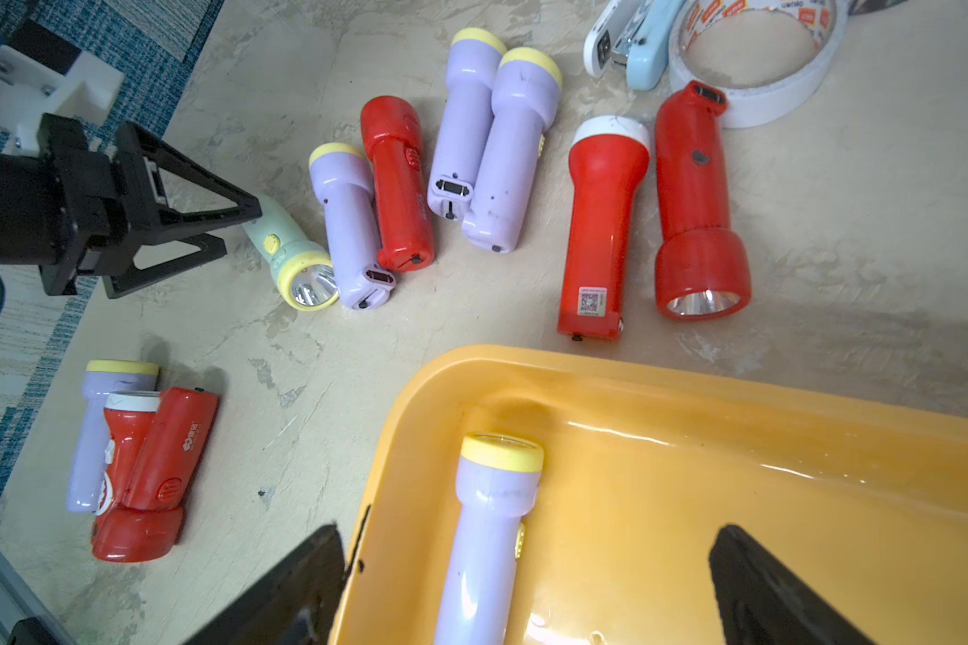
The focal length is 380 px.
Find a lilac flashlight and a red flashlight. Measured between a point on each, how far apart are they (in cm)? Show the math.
Lilac flashlight: at (526, 93), depth ≈ 24.9 cm
Red flashlight: at (703, 274), depth ≈ 18.7 cm
Difference in the image plane ≈ 14.8 cm
Depth difference = 24.9 − 18.7 = 6.2 cm
Total distance = √(difference in the image plane² + depth difference²) = √(14.8² + 6.2²) = 16.0 cm
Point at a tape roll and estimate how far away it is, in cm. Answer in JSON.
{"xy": [756, 104], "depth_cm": 21.9}
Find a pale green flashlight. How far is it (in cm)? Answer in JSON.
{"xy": [300, 262], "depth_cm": 28.2}
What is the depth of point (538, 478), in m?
0.205
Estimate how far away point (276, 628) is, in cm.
7.1
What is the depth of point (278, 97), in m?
0.412
